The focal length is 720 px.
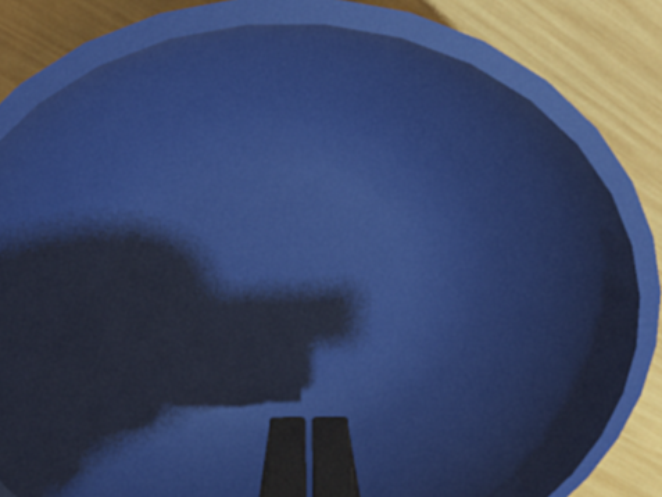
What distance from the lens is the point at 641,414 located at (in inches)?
6.48

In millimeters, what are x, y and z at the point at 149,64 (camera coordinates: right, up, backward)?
(-25, 25, -98)

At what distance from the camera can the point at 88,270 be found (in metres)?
0.129

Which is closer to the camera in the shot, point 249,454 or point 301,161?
point 301,161

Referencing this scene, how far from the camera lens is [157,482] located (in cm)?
14.1

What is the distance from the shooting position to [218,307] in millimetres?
139

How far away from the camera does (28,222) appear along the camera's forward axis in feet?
0.373

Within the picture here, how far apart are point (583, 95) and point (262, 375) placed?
0.081 m

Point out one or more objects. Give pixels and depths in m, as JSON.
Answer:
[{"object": "bowl", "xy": [283, 264], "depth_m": 0.135}]

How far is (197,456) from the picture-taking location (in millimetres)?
146

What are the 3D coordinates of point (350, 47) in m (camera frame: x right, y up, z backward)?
(0.003, 0.028, -0.100)

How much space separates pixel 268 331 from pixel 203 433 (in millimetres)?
26

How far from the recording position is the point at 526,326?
5.21 inches

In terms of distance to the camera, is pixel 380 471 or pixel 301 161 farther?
pixel 380 471

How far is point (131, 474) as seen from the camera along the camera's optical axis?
0.455 ft
